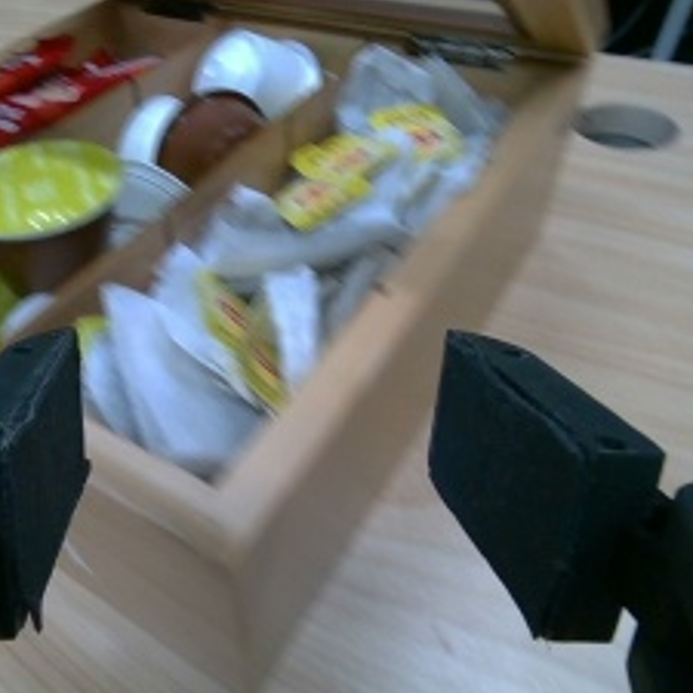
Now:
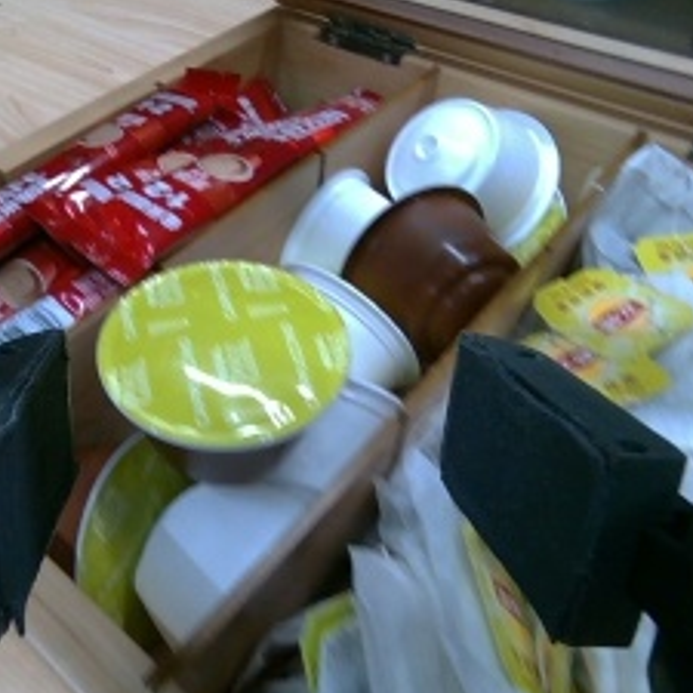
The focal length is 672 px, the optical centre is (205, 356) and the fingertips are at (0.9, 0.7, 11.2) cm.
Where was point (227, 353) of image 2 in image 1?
[35, 187]
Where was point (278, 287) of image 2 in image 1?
[79, 151]
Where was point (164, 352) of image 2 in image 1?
out of view
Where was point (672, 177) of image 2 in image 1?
[396, 68]
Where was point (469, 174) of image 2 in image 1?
[244, 81]
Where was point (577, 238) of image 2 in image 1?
[326, 116]
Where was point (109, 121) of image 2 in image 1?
out of view
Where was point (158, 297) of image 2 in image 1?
out of view
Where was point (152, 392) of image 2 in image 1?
out of view
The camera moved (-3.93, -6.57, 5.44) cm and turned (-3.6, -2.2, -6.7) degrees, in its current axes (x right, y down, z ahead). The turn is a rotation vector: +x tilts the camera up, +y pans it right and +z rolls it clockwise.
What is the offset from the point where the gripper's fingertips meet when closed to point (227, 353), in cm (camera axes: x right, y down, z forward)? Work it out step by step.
Same point in image 1: (35, 187)
Lens distortion: small
Without the rotation = (35, 187) rotated by (3.6, 2.2, 6.7) degrees = (83, 126)
Shift in y = 126 - 353 = -227 px
Pixels from centre = 126 - 356 = -230 px
Depth = (focal length · move down - pixels from centre · move ahead) / shift = (672 · (-6.57) - (-230) · 5.44) / (-227) = (-4415.04 - (-1251.2)) / (-227) = -3163.84 / (-227) = 13.9 cm
Right of the camera = (x - centre x) · depth / focal length = (227 - 205) · 13.9 / 672 = 0.5 cm
Down from the camera = (y - centre y) · depth / focal length = (353 - 356) · 13.9 / 672 = -0.1 cm
From the fingertips = (right, down, depth) - fingertips = (0.5, -0.1, 13.9) - (0.9, 0.7, 11.2) = (-0.4, -0.8, 2.7) cm
Between the fingers? no
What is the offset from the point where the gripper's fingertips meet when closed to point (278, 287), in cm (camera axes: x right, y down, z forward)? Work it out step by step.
Same point in image 1: (79, 151)
Lens distortion: small
Without the rotation = (79, 151) rotated by (3.6, 2.2, 6.7) degrees = (131, 93)
Shift in y = 93 - 287 = -194 px
Pixels from centre = 93 - 356 = -263 px
Depth = (focal length · move down - pixels from centre · move ahead) / shift = (672 · (-6.57) - (-263) · 5.44) / (-194) = (-4415.04 - (-1430.72)) / (-194) = -2984.32 / (-194) = 15.4 cm
Right of the camera = (x - centre x) · depth / focal length = (278 - 205) · 15.4 / 672 = 1.7 cm
Down from the camera = (y - centre y) · depth / focal length = (287 - 356) · 15.4 / 672 = -1.6 cm
From the fingertips = (right, down, depth) - fingertips = (1.7, -1.6, 15.4) - (0.9, 0.7, 11.2) = (0.8, -2.3, 4.2) cm
Between the fingers? no
